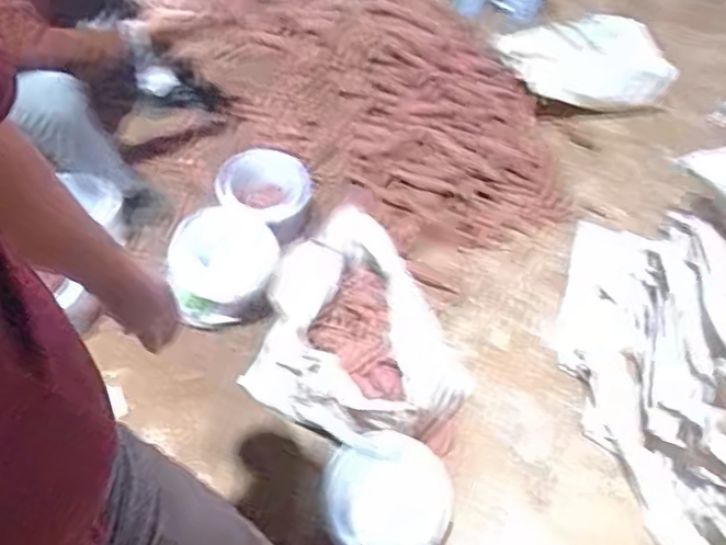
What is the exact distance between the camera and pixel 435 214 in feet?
5.632

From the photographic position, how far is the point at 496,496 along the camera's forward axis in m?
1.329

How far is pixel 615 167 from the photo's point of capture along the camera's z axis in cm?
197.1

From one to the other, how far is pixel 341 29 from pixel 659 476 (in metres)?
1.604

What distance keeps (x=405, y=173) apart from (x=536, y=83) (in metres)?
0.578

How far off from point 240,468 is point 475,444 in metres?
0.509

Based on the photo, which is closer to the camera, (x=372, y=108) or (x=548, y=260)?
(x=548, y=260)

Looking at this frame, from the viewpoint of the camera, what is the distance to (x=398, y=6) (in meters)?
2.124

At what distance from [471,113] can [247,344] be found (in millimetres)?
935

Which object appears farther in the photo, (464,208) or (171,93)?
(171,93)

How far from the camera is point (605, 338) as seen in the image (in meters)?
1.448

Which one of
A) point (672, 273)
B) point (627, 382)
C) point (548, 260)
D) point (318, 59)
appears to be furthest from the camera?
point (318, 59)

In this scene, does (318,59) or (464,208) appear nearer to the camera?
(464,208)

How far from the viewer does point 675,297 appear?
3.956ft

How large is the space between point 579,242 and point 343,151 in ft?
2.356

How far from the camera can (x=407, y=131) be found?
1.796 meters

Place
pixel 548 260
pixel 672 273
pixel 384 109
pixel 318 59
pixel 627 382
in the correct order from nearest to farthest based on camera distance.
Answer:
1. pixel 672 273
2. pixel 627 382
3. pixel 548 260
4. pixel 384 109
5. pixel 318 59

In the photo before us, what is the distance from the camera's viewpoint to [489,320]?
1.565 meters

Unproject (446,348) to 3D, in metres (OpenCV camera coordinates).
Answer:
(0.196, 0.174, 1.488)

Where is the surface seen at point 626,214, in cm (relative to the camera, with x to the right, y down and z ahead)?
(74.4, -16.4, 175.8)

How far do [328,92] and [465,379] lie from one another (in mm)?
1085

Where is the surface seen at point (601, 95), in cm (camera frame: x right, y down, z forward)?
(73.9, -54.7, 191.0)

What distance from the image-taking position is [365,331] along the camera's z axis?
130.3 centimetres
